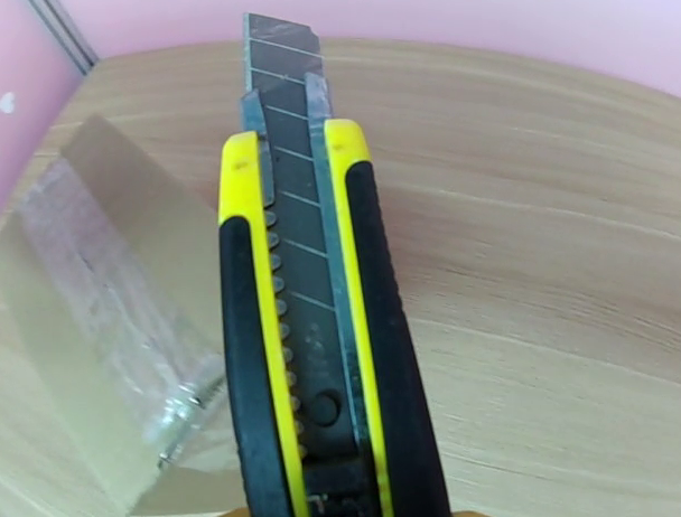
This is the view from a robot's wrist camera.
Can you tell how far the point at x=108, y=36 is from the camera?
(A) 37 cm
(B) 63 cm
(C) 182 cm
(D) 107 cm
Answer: B
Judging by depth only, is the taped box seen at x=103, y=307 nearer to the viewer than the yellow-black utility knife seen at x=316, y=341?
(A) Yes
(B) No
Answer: B
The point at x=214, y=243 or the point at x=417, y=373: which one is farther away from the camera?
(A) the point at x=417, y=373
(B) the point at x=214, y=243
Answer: B
